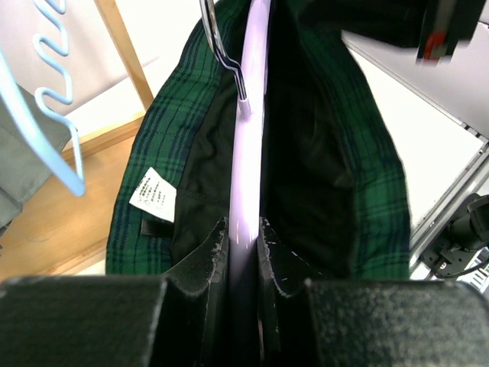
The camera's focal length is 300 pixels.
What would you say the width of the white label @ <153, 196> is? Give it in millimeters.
29
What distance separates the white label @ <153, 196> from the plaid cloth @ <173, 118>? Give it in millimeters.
59
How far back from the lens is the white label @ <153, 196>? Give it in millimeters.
214
